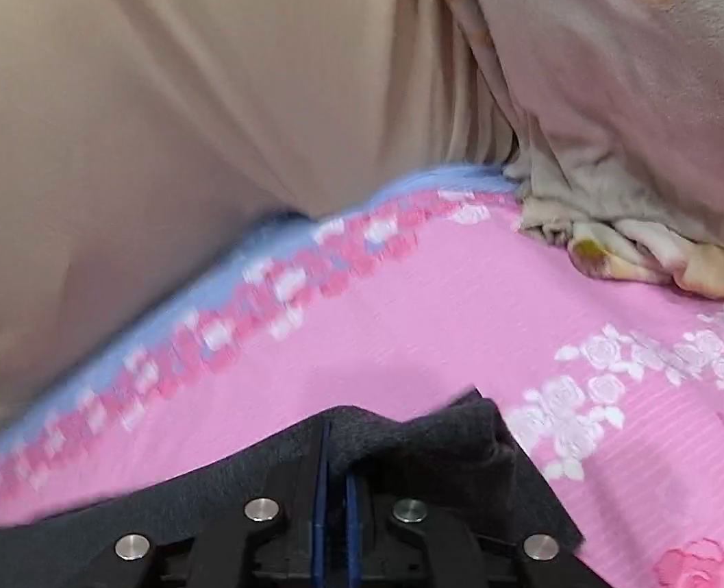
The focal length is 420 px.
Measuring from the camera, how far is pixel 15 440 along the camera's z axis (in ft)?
1.604

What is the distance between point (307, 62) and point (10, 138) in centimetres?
31.6

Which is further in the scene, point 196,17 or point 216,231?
point 216,231

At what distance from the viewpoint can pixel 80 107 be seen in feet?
1.068

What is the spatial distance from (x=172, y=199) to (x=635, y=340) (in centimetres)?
45.2

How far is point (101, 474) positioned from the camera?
329 millimetres

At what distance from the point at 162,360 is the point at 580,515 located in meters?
0.421

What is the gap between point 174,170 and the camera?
1.352ft

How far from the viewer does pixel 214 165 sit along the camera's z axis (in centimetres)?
42.6

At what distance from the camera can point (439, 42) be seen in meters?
0.381

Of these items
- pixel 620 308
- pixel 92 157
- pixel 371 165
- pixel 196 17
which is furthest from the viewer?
pixel 371 165

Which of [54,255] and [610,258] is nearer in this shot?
[610,258]

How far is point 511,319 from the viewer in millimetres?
265

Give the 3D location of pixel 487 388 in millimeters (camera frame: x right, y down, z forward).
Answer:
(72, 53, 232)

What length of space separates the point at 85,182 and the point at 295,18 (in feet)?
0.885

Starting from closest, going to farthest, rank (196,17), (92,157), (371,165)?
(196,17)
(92,157)
(371,165)

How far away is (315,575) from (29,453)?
61.8 centimetres

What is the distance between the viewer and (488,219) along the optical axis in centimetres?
36.0

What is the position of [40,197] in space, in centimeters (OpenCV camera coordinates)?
(-33.7, -11.0, 34.8)

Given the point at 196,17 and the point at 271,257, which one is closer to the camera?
the point at 196,17

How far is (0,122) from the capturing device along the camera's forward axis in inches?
11.30

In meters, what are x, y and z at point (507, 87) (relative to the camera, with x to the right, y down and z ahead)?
(0.151, -0.214, 0.384)

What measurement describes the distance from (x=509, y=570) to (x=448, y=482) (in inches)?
1.63
